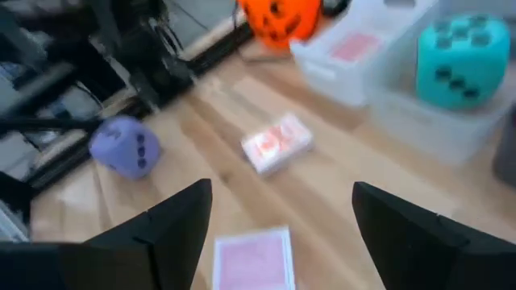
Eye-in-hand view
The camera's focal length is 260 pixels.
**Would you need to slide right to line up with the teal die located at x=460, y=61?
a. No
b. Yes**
b.

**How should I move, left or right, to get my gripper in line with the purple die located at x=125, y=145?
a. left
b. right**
a.

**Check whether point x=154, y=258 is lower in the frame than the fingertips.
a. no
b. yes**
b.

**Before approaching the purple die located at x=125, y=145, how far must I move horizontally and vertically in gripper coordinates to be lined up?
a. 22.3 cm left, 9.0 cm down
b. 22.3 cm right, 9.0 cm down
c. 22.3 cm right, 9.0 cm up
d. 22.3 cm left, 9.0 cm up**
a.

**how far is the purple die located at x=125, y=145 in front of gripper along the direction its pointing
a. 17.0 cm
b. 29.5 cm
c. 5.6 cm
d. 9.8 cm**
b.

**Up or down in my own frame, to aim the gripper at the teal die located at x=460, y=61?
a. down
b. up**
b.

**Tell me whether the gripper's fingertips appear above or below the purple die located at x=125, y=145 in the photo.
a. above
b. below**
b.

